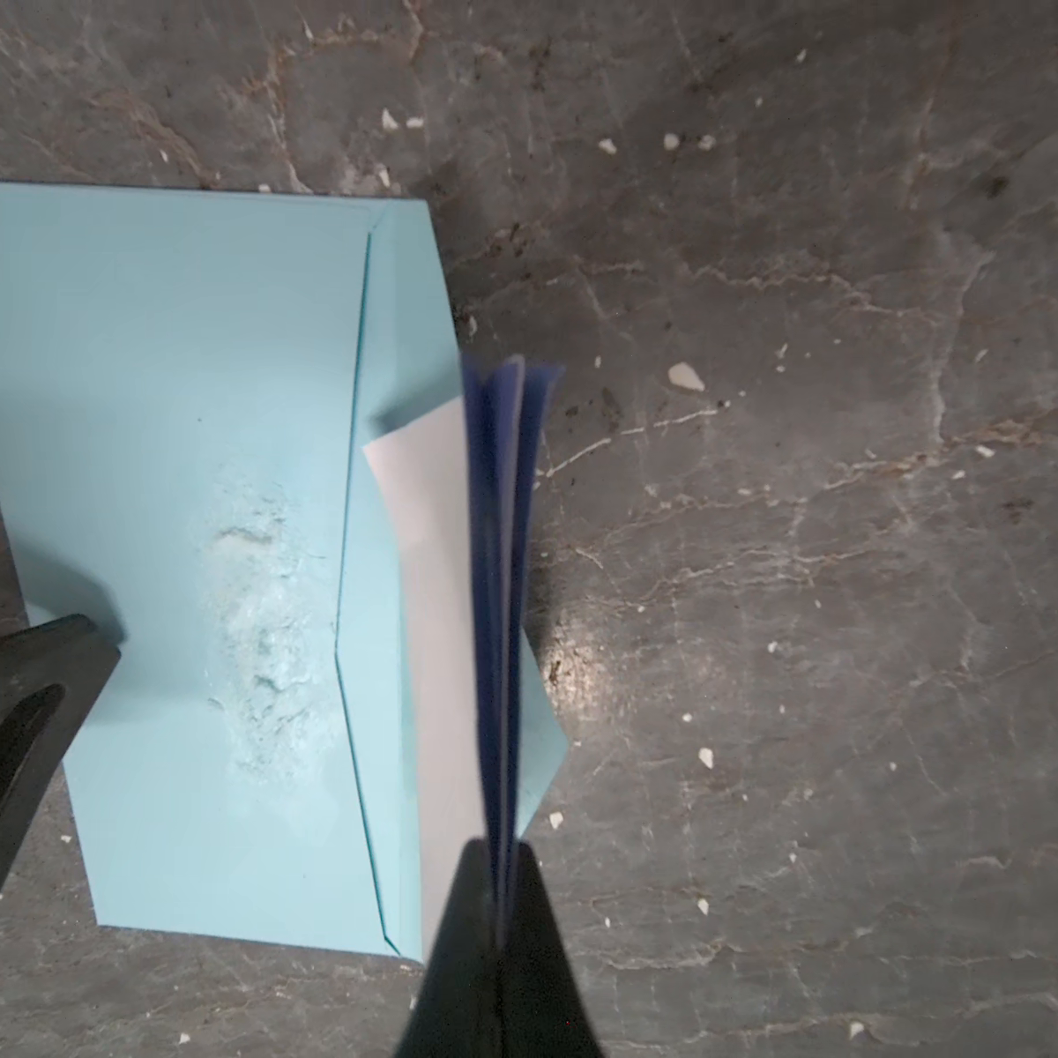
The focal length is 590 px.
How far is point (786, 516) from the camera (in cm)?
15.2
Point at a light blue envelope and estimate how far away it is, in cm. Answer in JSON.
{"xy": [201, 339], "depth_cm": 14.5}
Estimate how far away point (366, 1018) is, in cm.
22.4
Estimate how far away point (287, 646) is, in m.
0.171
